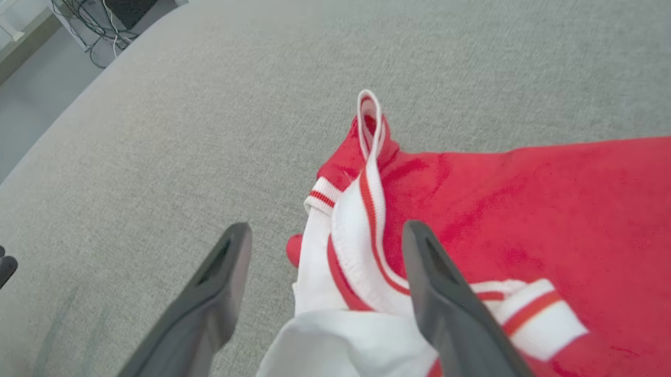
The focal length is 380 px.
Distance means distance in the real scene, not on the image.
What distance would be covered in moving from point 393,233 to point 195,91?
0.29m

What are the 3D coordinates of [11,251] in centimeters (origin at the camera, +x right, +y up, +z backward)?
(-32.3, -6.3, -35.6)

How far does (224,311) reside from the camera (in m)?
0.08

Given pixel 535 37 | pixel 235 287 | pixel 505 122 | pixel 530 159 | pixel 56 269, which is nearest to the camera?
pixel 235 287

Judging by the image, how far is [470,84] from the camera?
0.24 m

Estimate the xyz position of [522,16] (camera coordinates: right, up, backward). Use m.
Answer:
(0.126, 0.116, -0.260)

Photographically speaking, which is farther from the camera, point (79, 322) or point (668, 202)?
point (79, 322)

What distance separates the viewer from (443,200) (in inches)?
6.67

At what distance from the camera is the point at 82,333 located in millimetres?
256

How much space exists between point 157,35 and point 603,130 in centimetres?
56.7

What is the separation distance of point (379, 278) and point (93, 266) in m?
0.25

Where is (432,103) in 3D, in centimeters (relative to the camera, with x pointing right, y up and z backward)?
(6.0, 5.3, -23.9)

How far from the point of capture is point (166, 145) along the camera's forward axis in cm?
33.4

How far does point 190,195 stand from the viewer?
0.919ft

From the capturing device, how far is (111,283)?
0.875 feet

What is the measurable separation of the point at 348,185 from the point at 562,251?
0.09 metres

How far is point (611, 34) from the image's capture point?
222 mm

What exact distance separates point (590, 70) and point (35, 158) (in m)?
0.58

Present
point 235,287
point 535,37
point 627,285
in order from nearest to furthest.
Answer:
point 235,287 < point 627,285 < point 535,37

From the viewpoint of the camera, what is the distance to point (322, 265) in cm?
15.4

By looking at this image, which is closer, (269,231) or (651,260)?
(651,260)

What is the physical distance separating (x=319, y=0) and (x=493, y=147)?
280 mm

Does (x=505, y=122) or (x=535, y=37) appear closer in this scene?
(x=505, y=122)
